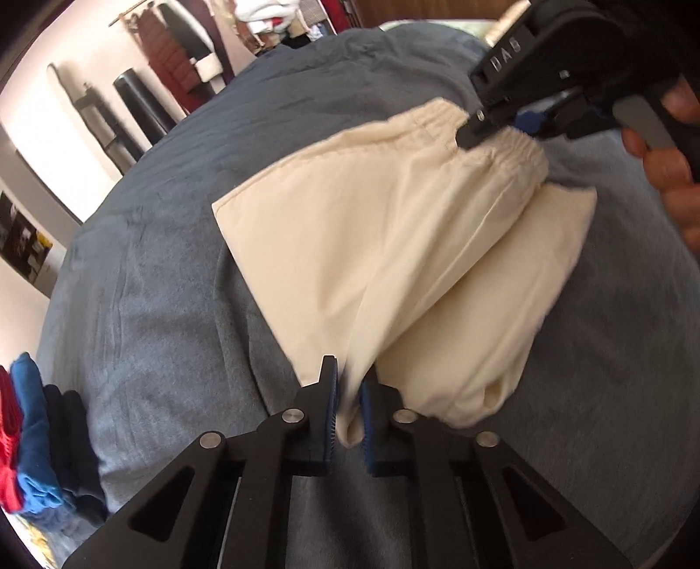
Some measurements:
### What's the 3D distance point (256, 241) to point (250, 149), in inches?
About 9.3 in apart.

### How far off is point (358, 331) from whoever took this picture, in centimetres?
It's about 10.8 cm away.

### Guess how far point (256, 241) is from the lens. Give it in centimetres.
Around 16.2 cm.

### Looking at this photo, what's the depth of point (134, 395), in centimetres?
Maybe 17.0 cm.

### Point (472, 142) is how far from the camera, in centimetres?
Depth: 13.3 cm.

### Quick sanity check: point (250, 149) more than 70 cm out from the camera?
No

